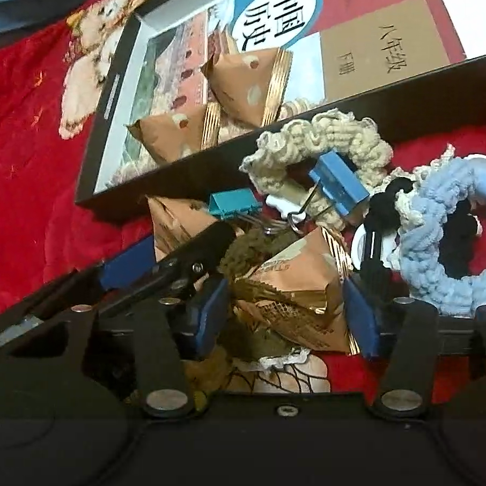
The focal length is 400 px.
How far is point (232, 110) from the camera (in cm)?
23.6
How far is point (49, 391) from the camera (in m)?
0.051
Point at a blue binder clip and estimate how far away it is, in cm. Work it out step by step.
Location: (331, 174)
Endpoints: (318, 159), (357, 206)
Span in the image = sqrt((357 - 318)^2 + (206 - 159)^2) = 61 px
True span: about 2.7 cm
Distance = focal length * true span / span in the image = 400 * 2.7 / 61 = 17.7 cm
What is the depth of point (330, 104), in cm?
17.2
